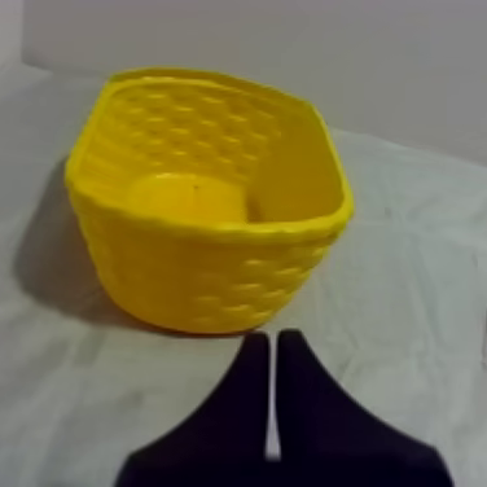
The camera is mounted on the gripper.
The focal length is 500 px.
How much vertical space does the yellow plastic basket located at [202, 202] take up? 11.4cm
